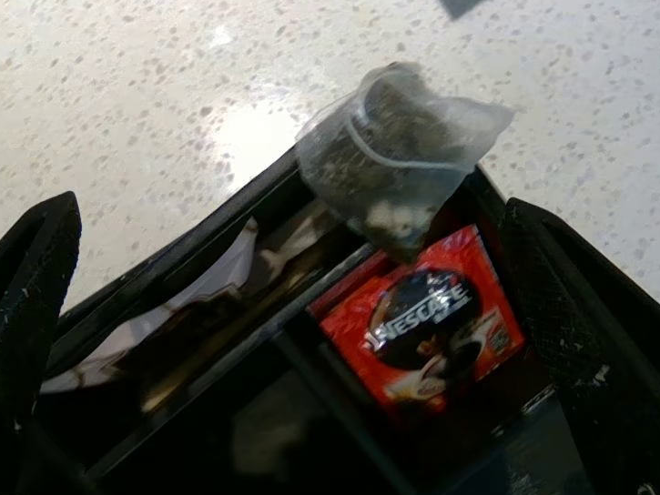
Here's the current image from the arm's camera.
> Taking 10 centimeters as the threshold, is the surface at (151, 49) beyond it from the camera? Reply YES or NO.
YES
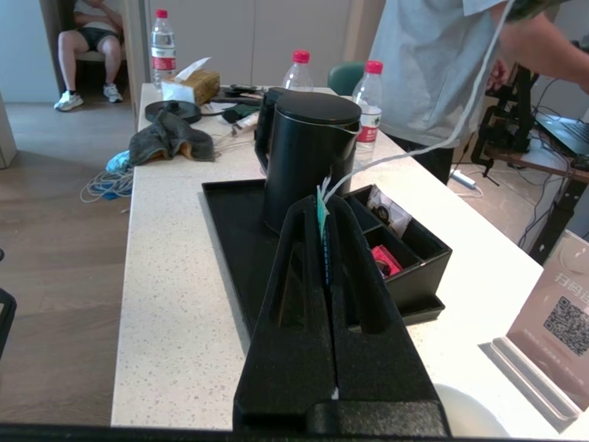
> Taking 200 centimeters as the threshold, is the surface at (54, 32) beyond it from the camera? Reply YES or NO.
YES
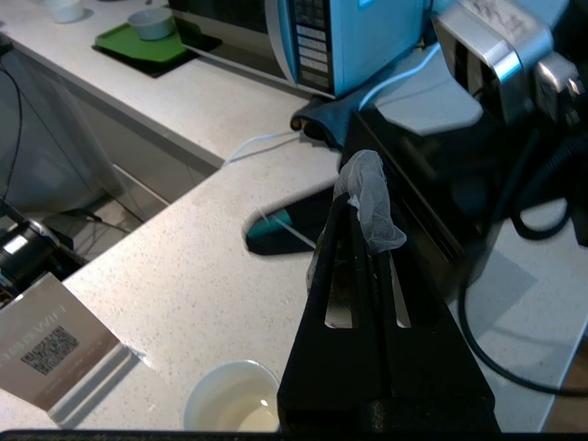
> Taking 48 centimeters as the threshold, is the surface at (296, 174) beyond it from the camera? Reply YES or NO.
YES
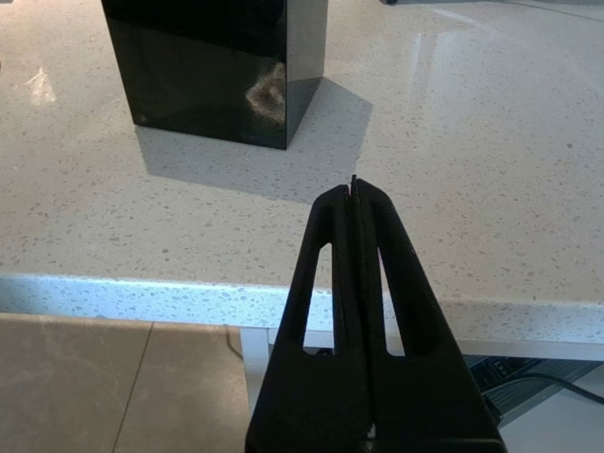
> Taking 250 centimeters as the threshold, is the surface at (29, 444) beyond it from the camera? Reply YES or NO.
NO
